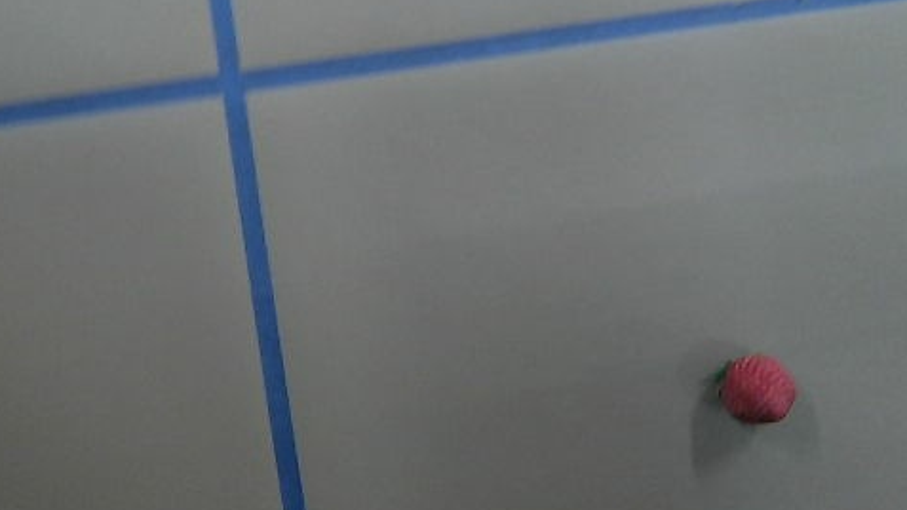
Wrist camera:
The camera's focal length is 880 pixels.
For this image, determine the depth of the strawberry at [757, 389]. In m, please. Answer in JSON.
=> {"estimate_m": 0.378}
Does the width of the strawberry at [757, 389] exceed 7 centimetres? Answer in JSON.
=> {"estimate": false}
